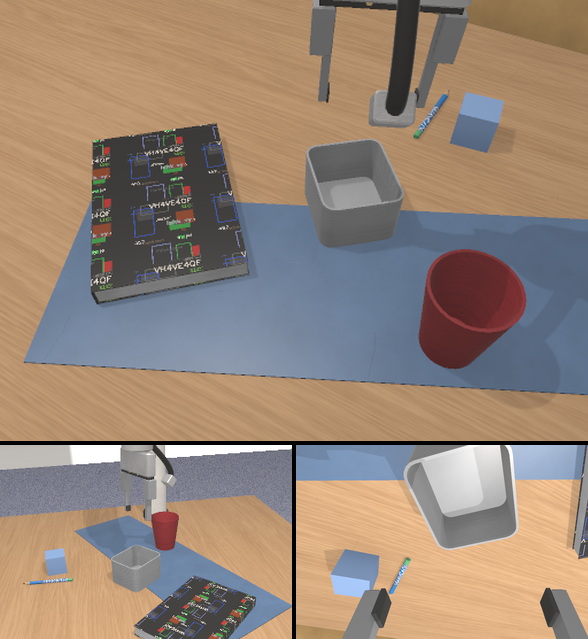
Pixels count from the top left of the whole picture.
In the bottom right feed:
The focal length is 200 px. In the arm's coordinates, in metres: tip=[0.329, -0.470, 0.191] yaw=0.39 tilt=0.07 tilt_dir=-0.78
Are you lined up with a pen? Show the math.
Pen: at (399, 575)
Spot straight below the gripper: (462, 465)
Error right in the image ≈ -0.108 m
Error up in the image ≈ -0.184 m
Image right, in the arm's axes = (cos(yaw), sin(yaw)) = (cos(0.39), sin(0.39)) = (0.925, 0.380)
Image up, in the arm's axes = (-sin(yaw), cos(yaw)) = (-0.380, 0.925)
Move = error right × image right + error up × image up = -0.108 × (0.925, 0.380) + (-0.184) × (-0.380, 0.925) = (-0.030, -0.211) m
New position = tip + move = (0.329, -0.470) + (-0.030, -0.211) = (0.299, -0.681) m
Distance to move = √((-0.030)² + (-0.211)²) = 0.213 m
Lined up (within 0.02 m)? 0.213 ≥ 0.02, so no
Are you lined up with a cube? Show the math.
Cube: at (355, 573)
Spot straight below the gripper: (462, 465)
Error right in the image ≈ -0.152 m
Error up in the image ≈ -0.135 m
Image right, in the arm's axes = (cos(yaw), sin(yaw)) = (cos(0.39), sin(0.39)) = (0.925, 0.380)
Image up, in the arm's axes = (-sin(yaw), cos(yaw)) = (-0.380, 0.925)
Move = error right × image right + error up × image up = -0.152 × (0.925, 0.380) + (-0.135) × (-0.380, 0.925) = (-0.089, -0.183) m
New position = tip + move = (0.329, -0.470) + (-0.089, -0.183) = (0.240, -0.653) m
Distance to move = √((-0.089)² + (-0.183)²) = 0.203 m
Lined up (within 0.02 m)? 0.203 ≥ 0.02, so no
